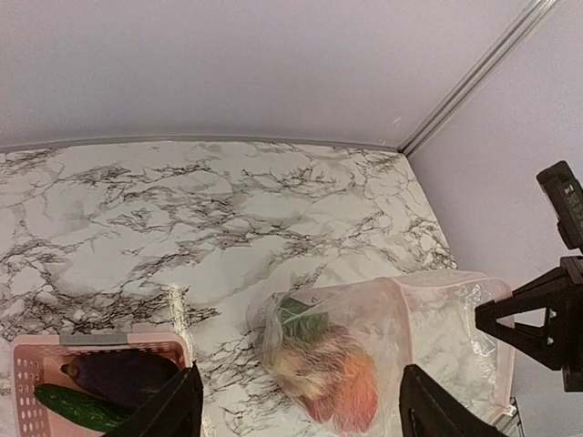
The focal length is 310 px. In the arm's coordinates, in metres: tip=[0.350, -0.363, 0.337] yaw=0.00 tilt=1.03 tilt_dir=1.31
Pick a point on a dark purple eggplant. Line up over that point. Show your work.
Dark purple eggplant: pixel (128, 377)
Where the gripper would land: (201, 386)
Gap right in the picture ≈ -0.089 m
Gap up in the picture ≈ -0.001 m
Picture right, in the arm's axes = (cos(yaw), sin(yaw)) = (cos(0.00), sin(0.00)) = (1.000, 0.000)
Picture up, in the arm's axes = (-sin(yaw), cos(yaw)) = (0.000, 1.000)
Move = gap right × picture right + gap up × picture up = -0.089 × (1.000, 0.000) + (-0.001) × (0.000, 1.000) = (-0.089, -0.001) m
New position = tip + move = (0.350, -0.363) + (-0.089, -0.001) = (0.261, -0.364) m
Length of the move = √((-0.089)² + (-0.001)²) = 0.089 m
Lined up to begin with (within 0.02 m)? 0.089 ≥ 0.02, so no
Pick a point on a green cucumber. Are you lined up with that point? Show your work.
Green cucumber: pixel (87, 411)
Where the gripper would land: (201, 386)
Gap right in the picture ≈ -0.138 m
Gap up in the picture ≈ -0.053 m
Picture right, in the arm's axes = (cos(yaw), sin(yaw)) = (cos(0.00), sin(0.00)) = (1.000, 0.000)
Picture up, in the arm's axes = (-sin(yaw), cos(yaw)) = (0.000, 1.000)
Move = gap right × picture right + gap up × picture up = -0.138 × (1.000, 0.000) + (-0.053) × (0.000, 1.000) = (-0.138, -0.053) m
New position = tip + move = (0.350, -0.363) + (-0.138, -0.053) = (0.212, -0.416) m
Length of the move = √((-0.138)² + (-0.053)²) = 0.148 m
Lined up (within 0.02 m)? 0.148 ≥ 0.02, so no
